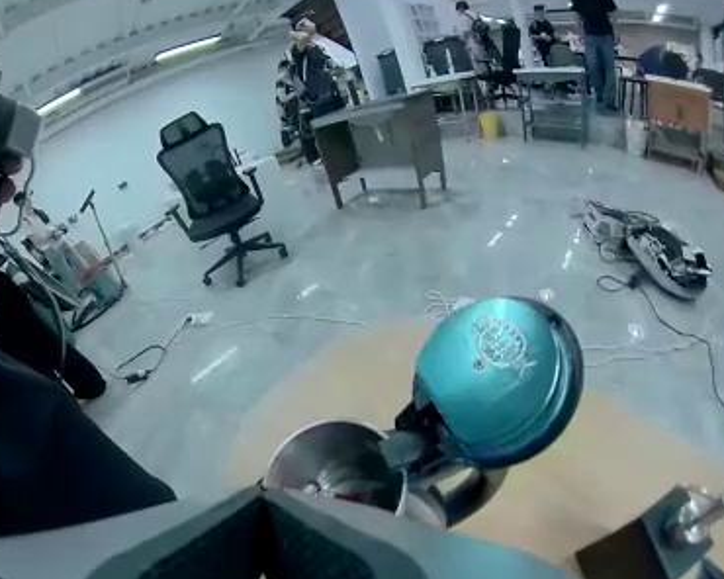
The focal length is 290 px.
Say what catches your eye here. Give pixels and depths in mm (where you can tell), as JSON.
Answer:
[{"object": "teapot", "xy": [333, 462]}, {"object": "lid", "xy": [499, 384], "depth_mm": 131}]

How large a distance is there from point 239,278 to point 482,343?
6.270ft

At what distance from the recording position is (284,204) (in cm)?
314.3

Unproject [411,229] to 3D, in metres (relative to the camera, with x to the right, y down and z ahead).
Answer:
(0.327, -0.386, 2.004)

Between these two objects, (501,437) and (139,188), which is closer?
(501,437)

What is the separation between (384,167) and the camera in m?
2.440

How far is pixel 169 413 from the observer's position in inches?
42.80

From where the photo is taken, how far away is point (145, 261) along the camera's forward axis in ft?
10.196

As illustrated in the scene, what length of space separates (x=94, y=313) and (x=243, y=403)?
255.2 centimetres

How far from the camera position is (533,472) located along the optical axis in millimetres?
312

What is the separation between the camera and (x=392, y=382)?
18.89 inches

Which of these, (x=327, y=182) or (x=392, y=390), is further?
(x=327, y=182)

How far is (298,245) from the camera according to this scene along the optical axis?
217.9 cm

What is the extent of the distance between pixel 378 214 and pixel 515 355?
2.275m

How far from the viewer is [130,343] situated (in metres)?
1.658

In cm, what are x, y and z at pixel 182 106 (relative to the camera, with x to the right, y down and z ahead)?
(-267.7, -319.2, 404.3)

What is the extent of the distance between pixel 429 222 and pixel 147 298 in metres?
2.355

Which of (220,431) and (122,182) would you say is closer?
(220,431)
